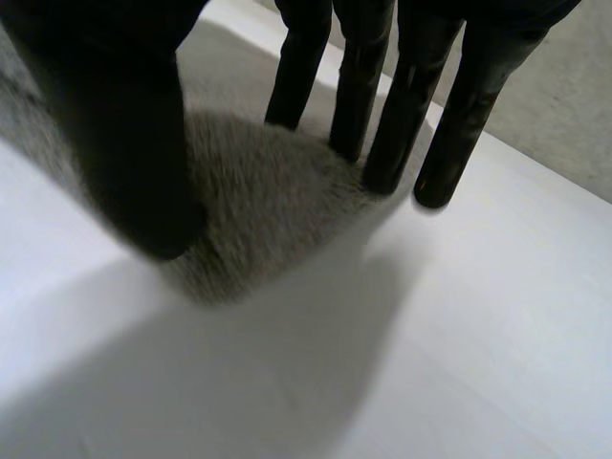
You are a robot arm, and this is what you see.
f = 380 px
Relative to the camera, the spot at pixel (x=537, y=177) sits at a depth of 20.4 inches.
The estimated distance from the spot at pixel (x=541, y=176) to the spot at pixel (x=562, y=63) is 6.2 inches.
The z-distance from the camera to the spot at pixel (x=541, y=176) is 20.8 inches.
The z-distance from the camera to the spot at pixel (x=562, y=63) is 20.5 inches.
